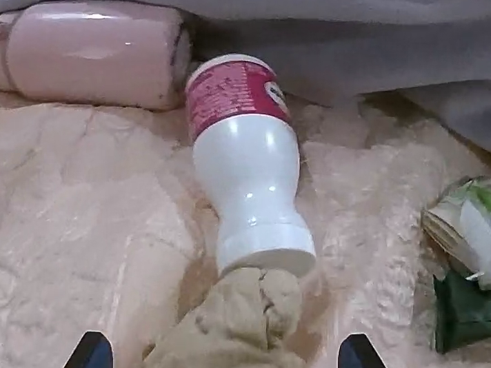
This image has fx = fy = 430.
- How far away does the glossy white plastic bottle at 254,175 sit from the point where this was shot, in cm? Reply in plain English.
- Looks like 16.9 cm.
- Determine whether the glossy white plastic bottle at 254,175 is narrower than 2 cm. True or false?
- false
- In this picture, how far from the camera is the crumpled beige cloth wad at 230,354, in cm? Reply in plain English.
- About 13.0 cm.
